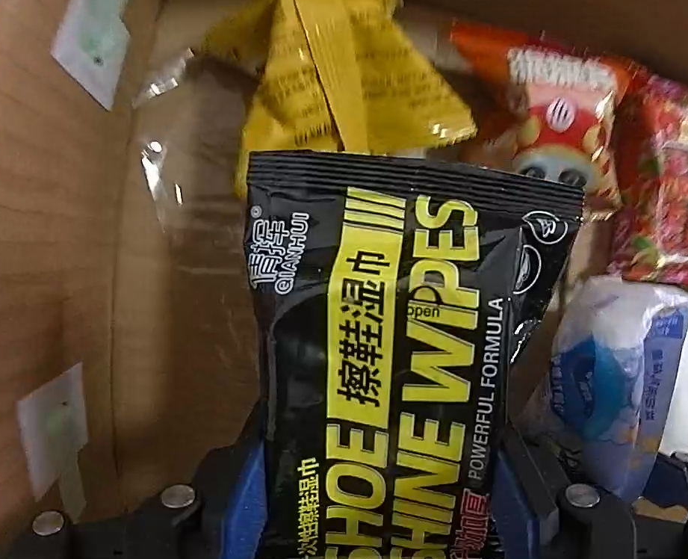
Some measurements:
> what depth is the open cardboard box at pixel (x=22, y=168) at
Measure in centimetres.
9.4cm
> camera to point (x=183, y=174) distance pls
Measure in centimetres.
16.3cm
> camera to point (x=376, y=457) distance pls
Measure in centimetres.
9.2cm
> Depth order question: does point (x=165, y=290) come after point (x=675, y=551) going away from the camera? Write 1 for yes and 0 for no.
1
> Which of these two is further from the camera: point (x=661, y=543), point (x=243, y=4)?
point (x=243, y=4)
